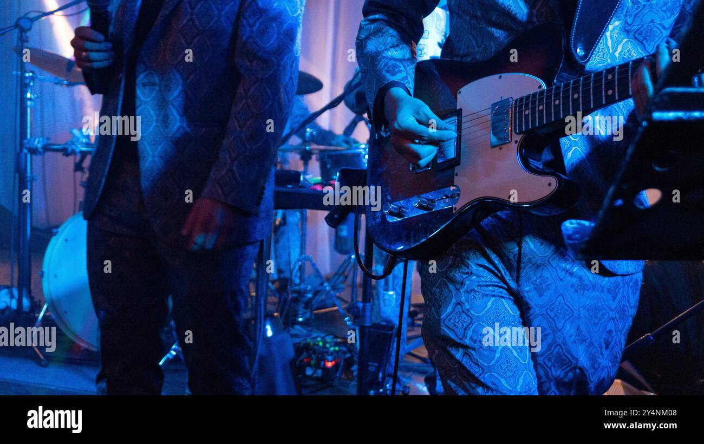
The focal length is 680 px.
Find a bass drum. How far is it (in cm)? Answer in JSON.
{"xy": [70, 283], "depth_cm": 310.6}
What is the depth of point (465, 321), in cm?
122.2
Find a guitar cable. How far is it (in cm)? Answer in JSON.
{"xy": [400, 328], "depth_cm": 146.8}
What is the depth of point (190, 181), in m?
1.559
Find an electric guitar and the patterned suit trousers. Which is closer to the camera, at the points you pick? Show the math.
Electric guitar: at (486, 144), depth ~ 129.2 cm
Patterned suit trousers: at (149, 292), depth ~ 159.5 cm
Comparison: 129.2 < 159.5
Closer to the camera: electric guitar
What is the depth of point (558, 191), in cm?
114.9
